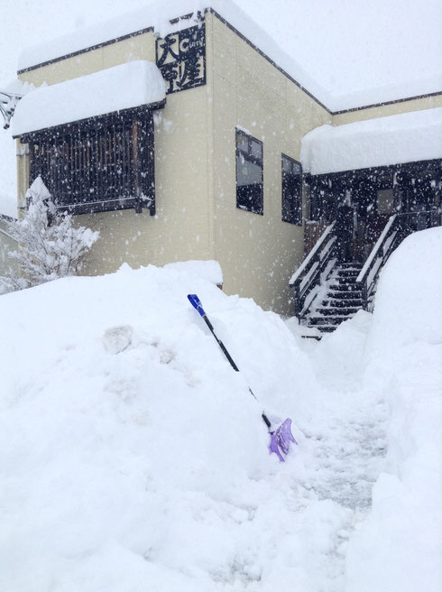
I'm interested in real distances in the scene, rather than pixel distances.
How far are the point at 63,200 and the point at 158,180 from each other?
2.24m

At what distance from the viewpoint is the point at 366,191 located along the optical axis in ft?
49.2

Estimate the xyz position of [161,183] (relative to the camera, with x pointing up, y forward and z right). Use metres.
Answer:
(2.37, 9.83, -1.25)

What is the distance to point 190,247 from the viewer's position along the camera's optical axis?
9555 millimetres

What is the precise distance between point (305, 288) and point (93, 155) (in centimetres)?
559

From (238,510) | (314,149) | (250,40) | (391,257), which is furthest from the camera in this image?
(314,149)

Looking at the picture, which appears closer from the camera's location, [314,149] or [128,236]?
[128,236]

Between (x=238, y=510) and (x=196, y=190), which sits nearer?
(x=238, y=510)

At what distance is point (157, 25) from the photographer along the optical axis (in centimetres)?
970

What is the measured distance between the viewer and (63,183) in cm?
1047

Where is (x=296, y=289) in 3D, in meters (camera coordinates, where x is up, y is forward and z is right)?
(0.16, 10.92, 1.77)

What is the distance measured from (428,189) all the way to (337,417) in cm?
1126

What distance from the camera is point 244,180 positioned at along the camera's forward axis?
10734 mm

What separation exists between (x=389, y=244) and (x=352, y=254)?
250 cm

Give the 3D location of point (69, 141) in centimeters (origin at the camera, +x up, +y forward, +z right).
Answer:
(348, 1047, -340)

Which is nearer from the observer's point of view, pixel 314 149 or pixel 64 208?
pixel 64 208

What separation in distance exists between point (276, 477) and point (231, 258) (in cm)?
649

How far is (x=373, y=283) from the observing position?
10516 mm

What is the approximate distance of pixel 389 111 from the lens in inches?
557

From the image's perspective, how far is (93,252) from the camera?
10773 millimetres

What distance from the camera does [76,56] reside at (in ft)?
36.0

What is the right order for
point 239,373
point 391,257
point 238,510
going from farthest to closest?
point 391,257, point 239,373, point 238,510

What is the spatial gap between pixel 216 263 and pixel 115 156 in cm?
315
